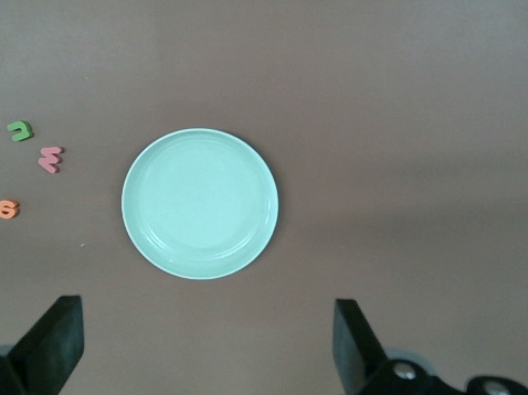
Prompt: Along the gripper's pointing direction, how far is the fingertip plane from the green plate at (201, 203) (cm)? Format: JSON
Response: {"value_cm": 39.4}

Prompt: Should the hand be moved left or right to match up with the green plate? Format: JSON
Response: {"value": "left"}

